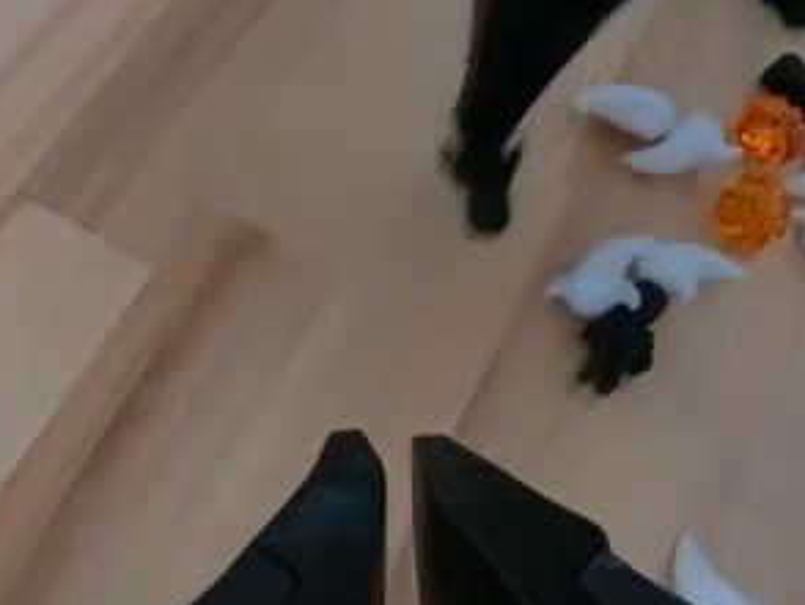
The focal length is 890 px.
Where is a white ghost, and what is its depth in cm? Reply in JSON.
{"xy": [633, 108], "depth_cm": 27.8}
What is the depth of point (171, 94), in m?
0.268
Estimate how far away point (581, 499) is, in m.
0.235
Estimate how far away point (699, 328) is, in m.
0.260
